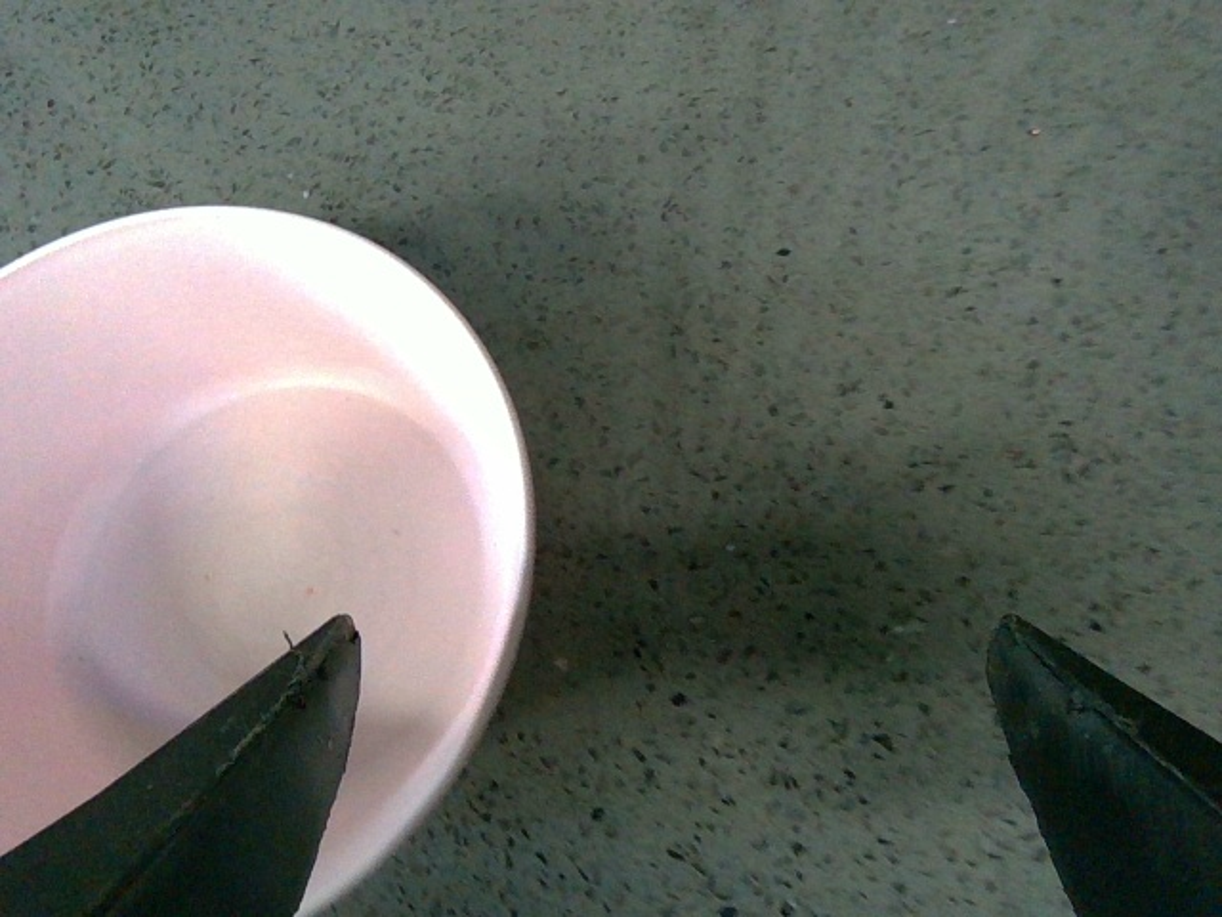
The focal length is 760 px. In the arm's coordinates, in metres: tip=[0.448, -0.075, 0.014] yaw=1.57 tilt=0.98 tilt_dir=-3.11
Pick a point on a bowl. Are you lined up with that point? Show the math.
Bowl: at (231, 480)
Spot straight below the gripper: (665, 699)
Error right in the image ≈ -0.092 m
Error up in the image ≈ 0.045 m
Image right, in the arm's axes = (cos(yaw), sin(yaw)) = (cos(1.57), sin(1.57)) = (0.001, 1.000)
Image up, in the arm's axes = (-sin(yaw), cos(yaw)) = (-1.000, 0.001)
Move = error right × image right + error up × image up = -0.092 × (0.001, 1.000) + 0.045 × (-1.000, 0.001) = (-0.045, -0.092) m
New position = tip + move = (0.448, -0.075) + (-0.045, -0.092) = (0.403, -0.167) m
Distance to move = √((-0.045)² + (-0.092)²) = 0.102 m
Lined up (within 0.02 m)? 0.102 ≥ 0.02, so no
